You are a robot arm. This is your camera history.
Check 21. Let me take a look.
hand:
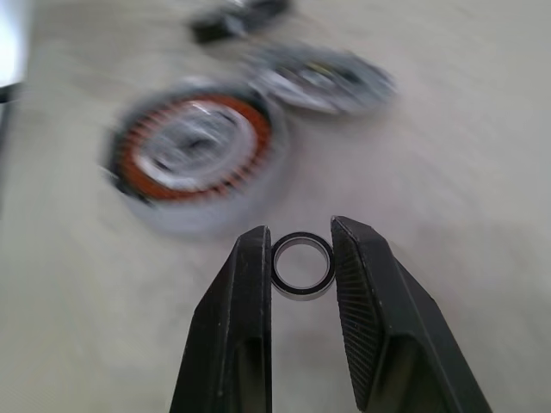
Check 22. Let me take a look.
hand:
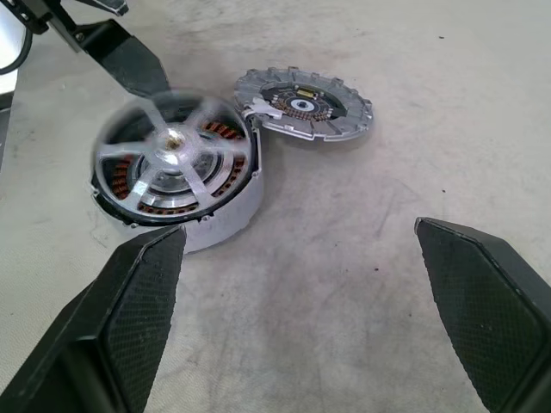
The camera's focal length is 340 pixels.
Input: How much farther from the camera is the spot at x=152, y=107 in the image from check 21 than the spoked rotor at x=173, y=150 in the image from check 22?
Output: 0.031 metres
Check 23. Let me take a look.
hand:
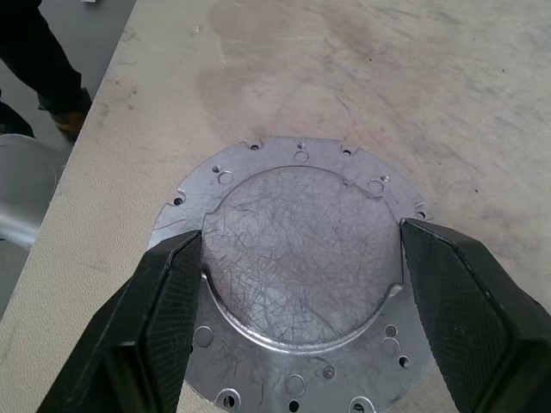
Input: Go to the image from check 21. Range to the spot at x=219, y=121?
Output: 0.194 metres
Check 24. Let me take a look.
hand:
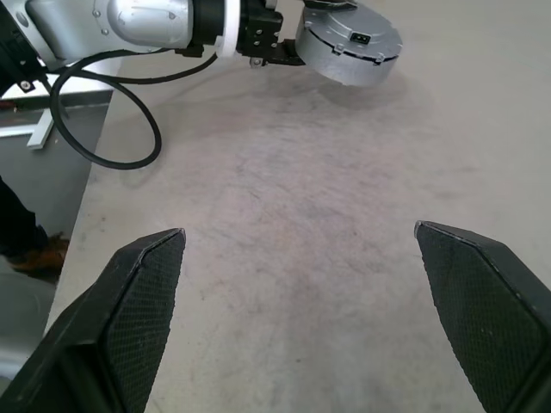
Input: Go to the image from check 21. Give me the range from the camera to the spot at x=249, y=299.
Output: 0.066 metres
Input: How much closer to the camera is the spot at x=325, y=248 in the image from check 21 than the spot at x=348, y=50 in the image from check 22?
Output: 0.199 metres
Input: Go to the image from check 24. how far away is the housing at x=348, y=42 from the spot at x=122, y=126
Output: 0.218 metres
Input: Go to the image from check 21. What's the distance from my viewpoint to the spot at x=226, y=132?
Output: 0.189 metres
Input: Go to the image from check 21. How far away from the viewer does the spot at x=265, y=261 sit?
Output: 0.077 metres
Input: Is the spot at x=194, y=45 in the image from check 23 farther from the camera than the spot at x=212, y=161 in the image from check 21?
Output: yes
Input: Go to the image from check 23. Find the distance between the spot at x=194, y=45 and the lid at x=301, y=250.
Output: 0.172 metres
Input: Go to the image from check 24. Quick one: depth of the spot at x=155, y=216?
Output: 0.255 metres
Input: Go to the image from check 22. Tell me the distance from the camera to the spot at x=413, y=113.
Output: 0.247 metres
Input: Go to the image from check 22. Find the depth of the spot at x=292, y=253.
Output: 0.185 metres
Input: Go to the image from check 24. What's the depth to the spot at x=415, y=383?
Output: 0.173 metres
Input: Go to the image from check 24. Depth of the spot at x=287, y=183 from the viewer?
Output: 0.270 metres
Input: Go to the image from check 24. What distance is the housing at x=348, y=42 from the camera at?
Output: 0.261 metres
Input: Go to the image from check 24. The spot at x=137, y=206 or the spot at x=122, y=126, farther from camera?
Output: the spot at x=122, y=126
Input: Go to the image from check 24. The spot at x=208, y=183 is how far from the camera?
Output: 0.273 metres
